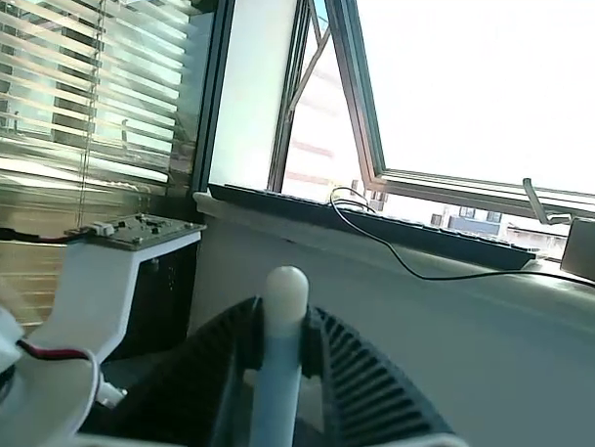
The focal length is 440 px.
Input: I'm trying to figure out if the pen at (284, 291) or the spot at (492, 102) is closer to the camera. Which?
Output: It's the pen at (284, 291).
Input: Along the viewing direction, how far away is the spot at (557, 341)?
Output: Maybe 39.4 cm.
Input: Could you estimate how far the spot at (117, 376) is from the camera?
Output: Its depth is about 65.2 cm.
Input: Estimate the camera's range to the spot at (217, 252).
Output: 76.0 cm.
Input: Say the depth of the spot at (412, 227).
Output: About 46.4 cm.
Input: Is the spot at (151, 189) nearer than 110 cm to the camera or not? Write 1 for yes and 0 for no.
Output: 1
